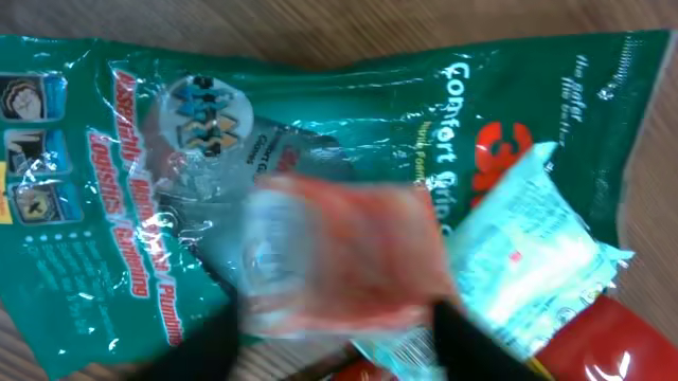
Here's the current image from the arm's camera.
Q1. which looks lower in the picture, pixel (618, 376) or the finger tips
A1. Pixel (618, 376).

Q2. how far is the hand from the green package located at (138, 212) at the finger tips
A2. 8.4 centimeters.

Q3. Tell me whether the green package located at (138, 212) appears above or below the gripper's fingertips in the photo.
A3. Above.

